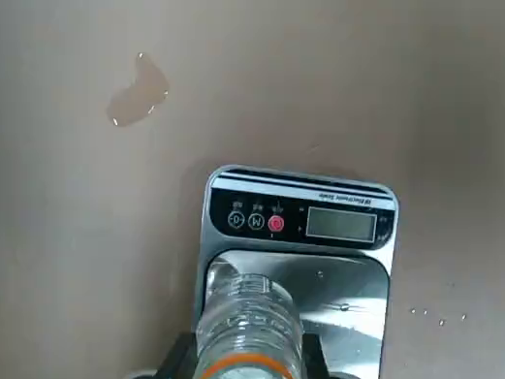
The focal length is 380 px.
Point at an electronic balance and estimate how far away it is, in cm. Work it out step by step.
Pixel: (314, 233)
Edge pixels: (198, 267), (388, 290)
Apparent span = √((388 − 198)² + (290 − 267)²) = 191 px
Actual span ≈ 14.0 cm
Distance from the camera = focal length × actual span / apparent span = 380 × 14.0 / 191 = 27.9 cm
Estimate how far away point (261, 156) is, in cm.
28.7
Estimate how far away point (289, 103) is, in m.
0.29
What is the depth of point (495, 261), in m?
0.33
